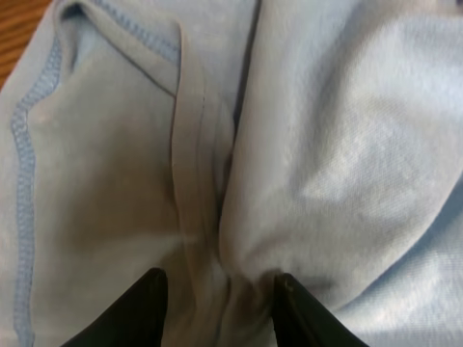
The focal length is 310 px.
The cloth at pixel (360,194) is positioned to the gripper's right.
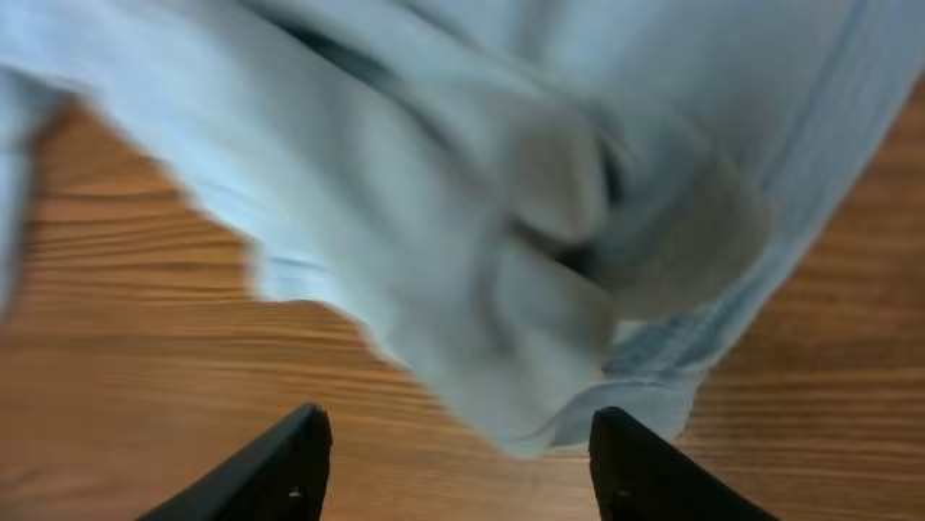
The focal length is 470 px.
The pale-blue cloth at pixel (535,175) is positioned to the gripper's right.
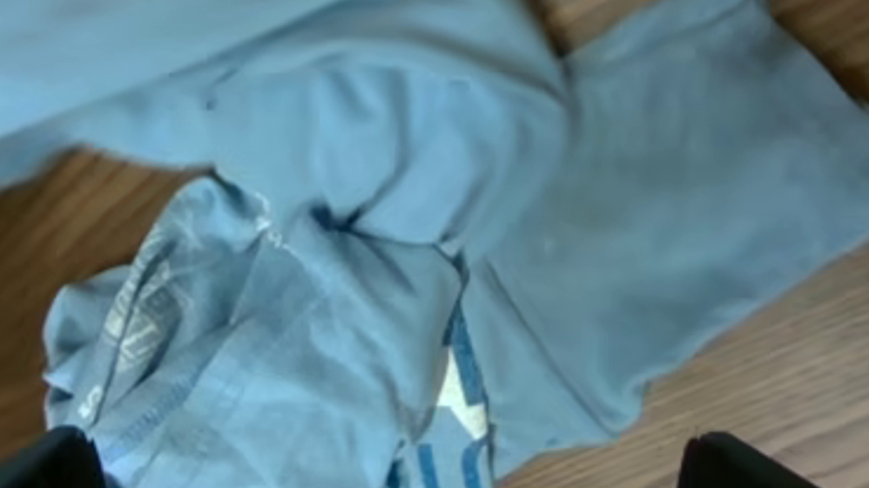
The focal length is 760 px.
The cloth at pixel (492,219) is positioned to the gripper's right.
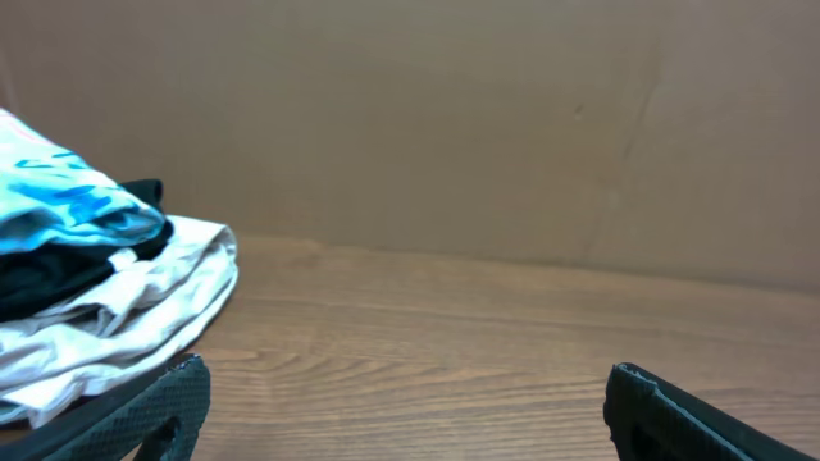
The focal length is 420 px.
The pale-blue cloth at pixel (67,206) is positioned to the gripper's left.
